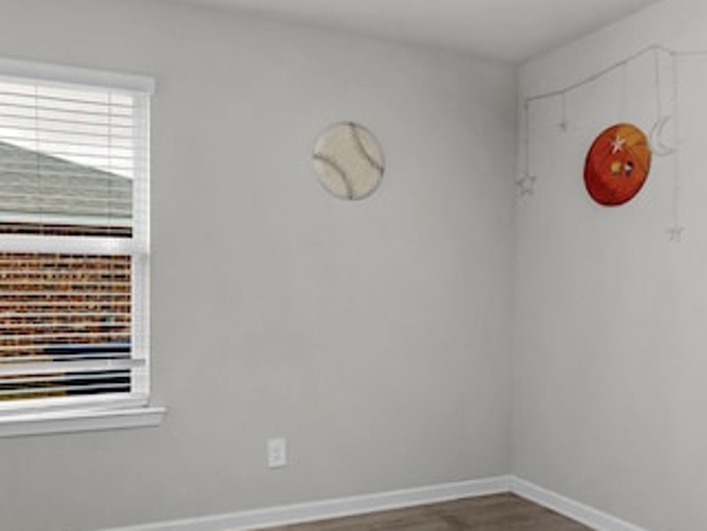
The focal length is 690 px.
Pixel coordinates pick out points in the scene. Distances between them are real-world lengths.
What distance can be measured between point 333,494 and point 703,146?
234cm

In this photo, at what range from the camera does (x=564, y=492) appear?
356 cm

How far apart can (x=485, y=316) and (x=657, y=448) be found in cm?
116

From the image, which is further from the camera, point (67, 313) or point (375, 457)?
point (375, 457)

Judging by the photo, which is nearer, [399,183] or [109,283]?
[109,283]

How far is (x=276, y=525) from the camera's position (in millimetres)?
3290

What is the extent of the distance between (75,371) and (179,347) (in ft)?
1.50

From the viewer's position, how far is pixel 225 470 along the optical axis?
3.21 m

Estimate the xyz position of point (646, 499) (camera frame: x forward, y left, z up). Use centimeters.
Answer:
(310, -133, -106)

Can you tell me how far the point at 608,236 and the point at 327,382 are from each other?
5.09 ft

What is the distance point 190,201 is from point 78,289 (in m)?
0.63

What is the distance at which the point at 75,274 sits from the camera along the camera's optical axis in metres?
2.96

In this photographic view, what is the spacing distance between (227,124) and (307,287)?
0.87 metres

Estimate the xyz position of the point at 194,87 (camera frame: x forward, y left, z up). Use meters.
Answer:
(3.18, 0.73, 0.81)

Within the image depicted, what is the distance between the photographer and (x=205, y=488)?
3.17 meters

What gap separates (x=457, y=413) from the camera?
12.5ft

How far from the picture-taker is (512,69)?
4040 mm

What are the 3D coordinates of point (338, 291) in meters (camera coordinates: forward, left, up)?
(3.50, 0.08, -0.14)

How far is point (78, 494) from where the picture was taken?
2912mm

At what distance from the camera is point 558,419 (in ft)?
11.9
